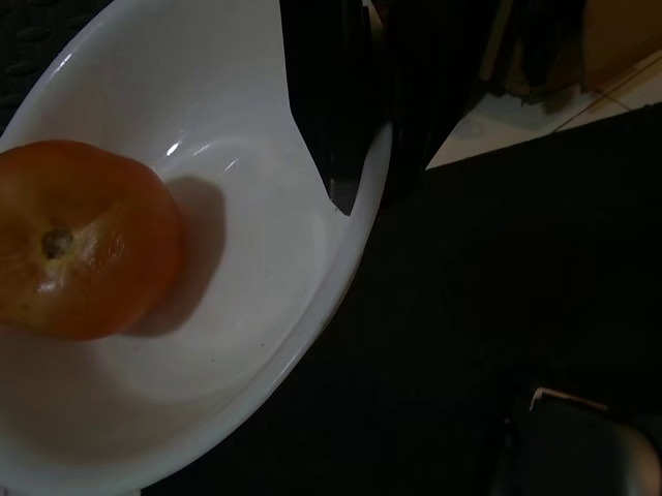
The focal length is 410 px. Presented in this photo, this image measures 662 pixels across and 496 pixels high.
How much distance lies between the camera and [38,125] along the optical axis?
0.156m

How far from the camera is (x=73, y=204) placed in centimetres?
11.8

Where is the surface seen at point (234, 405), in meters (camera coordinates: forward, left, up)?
(0.074, 0.017, -0.026)

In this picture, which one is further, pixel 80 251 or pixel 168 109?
pixel 168 109

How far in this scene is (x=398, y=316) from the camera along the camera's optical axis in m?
0.522

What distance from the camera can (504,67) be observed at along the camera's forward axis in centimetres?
53.9

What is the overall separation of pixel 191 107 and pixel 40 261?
78 mm

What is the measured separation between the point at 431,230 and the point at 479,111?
194 millimetres

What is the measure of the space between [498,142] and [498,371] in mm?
305

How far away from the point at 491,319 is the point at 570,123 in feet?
0.950

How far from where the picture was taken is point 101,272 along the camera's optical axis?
0.389 feet

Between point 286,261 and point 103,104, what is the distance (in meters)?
0.102

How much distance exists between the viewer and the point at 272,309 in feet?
0.407

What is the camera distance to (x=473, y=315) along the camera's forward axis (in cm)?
50.1

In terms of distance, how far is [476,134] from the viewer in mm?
575

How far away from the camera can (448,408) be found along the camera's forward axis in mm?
477

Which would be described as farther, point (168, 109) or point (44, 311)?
point (168, 109)

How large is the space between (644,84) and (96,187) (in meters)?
0.677

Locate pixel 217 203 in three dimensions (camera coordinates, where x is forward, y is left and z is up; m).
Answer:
(0.146, 0.040, 0.019)

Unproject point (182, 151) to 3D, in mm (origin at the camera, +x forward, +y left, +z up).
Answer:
(161, 58, 42)
